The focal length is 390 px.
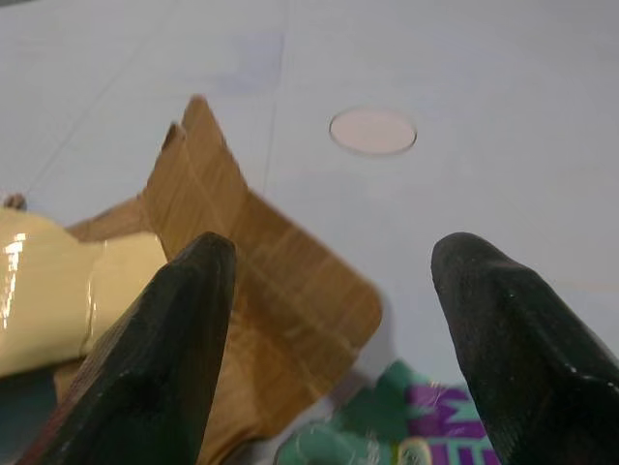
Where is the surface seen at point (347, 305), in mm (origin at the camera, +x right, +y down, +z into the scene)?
(10, 20, 103)

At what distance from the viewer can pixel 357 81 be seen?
0.265 meters

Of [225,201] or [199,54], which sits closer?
[225,201]

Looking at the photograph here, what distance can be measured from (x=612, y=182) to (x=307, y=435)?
18.9 centimetres

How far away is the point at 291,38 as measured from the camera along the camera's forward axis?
318 mm

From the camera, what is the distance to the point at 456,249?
0.093m

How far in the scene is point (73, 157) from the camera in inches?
8.06

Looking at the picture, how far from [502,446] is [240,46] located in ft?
1.023

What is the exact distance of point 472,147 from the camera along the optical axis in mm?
212

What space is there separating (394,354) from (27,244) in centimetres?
12.8

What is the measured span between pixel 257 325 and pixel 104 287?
55 mm

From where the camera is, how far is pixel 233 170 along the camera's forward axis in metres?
0.119

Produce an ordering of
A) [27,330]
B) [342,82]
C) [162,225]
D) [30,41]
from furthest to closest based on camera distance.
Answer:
[30,41] > [342,82] > [162,225] > [27,330]

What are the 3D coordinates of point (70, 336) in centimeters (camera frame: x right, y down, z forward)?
(-7.2, 3.3, 11.9)

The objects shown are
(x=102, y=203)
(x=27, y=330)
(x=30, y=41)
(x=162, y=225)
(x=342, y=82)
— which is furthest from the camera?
(x=30, y=41)

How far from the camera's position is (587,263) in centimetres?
15.5

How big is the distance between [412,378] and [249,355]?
5.0 centimetres

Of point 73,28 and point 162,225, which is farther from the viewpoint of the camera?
point 73,28

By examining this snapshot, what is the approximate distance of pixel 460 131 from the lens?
22.4 centimetres

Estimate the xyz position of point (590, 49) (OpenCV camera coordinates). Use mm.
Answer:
(221, -139, 306)

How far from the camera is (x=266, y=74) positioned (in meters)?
0.273

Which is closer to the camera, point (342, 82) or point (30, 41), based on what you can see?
point (342, 82)

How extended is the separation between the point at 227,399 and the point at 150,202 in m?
0.087
